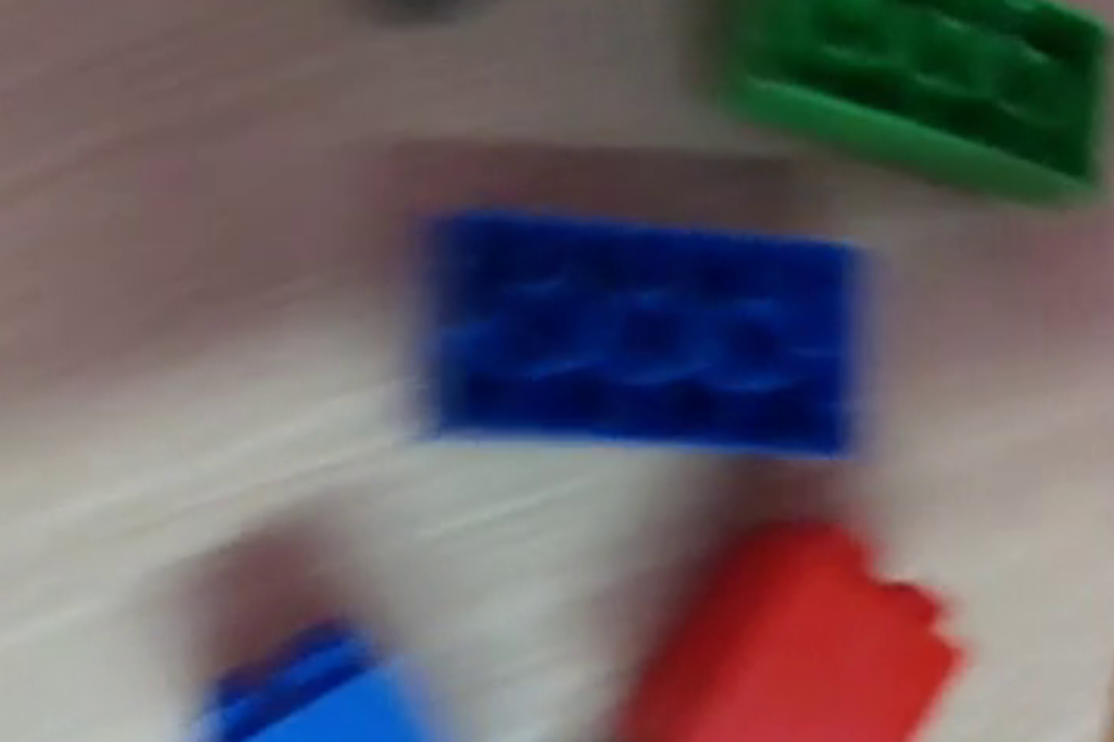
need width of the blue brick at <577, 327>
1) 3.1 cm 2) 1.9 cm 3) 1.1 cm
1) 3.1 cm

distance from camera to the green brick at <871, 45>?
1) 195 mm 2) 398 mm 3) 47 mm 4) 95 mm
1) 195 mm

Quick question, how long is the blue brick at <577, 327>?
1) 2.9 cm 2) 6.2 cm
2) 6.2 cm

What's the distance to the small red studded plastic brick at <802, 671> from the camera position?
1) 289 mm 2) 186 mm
2) 186 mm

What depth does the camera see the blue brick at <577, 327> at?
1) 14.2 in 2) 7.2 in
2) 7.2 in

